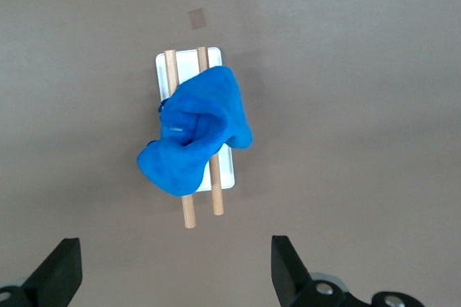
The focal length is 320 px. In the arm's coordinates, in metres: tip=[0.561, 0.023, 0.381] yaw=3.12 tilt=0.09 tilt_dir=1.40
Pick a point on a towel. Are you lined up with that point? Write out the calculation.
Towel: at (195, 131)
Where the gripper would land: (191, 145)
Gap right in the image ~ 0.006 m
Gap up in the image ~ 0.011 m
Image right, in the arm's axes = (cos(yaw), sin(yaw)) = (cos(3.12), sin(3.12)) = (-1.000, 0.022)
Image up, in the arm's axes = (-sin(yaw), cos(yaw)) = (-0.022, -1.000)
Move = gap right * image right + gap up * image up = 0.006 * (-1.000, 0.022) + 0.011 * (-0.022, -1.000) = (-0.006, -0.011) m
New position = tip + move = (0.561, 0.023) + (-0.006, -0.011) = (0.555, 0.012) m
Length of the move = sqrt((-0.006)**2 + (-0.011)**2) = 0.013 m
Lined up (within 0.02 m)? 0.013 < 0.02, so yes
